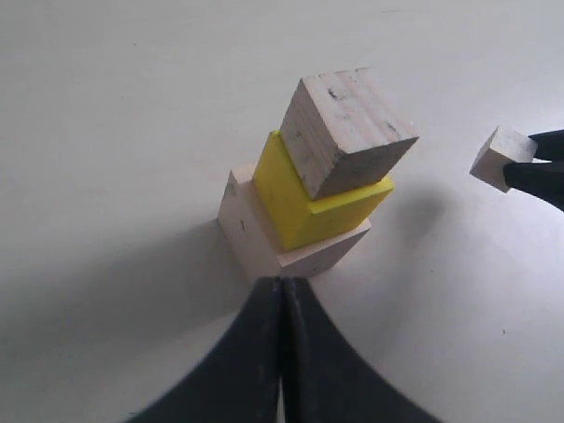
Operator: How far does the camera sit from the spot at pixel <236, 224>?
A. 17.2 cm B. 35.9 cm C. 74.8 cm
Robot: B
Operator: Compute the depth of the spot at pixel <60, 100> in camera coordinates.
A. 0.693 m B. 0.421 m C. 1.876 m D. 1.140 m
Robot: B
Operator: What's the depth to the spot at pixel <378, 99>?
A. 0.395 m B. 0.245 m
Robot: B
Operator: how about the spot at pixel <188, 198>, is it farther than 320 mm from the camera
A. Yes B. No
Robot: A
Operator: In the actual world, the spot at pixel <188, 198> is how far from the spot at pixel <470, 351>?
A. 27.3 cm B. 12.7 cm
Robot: A
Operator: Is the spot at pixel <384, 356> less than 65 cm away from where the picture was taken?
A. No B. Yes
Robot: B
